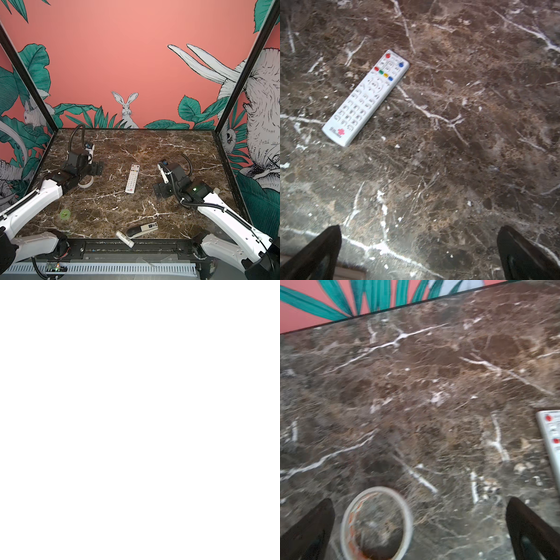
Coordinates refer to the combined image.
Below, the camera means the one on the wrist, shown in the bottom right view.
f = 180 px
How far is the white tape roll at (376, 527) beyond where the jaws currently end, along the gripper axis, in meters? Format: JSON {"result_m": 0.090}
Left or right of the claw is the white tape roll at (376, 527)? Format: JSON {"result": "left"}
